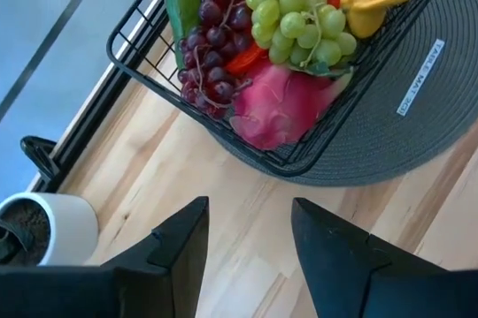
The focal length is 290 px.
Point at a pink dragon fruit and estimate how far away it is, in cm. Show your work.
Pixel: (285, 101)
Edges: (252, 69), (316, 121)
Size in the image = √((316 - 252)² + (121 - 69)²) = 82 px
Actual size ≈ 8.0 cm
Distance = focal length × actual size / size in the image = 290 × 8.0 / 82 = 28.3 cm
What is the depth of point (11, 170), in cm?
160.7
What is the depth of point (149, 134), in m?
0.387
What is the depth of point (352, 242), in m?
0.070
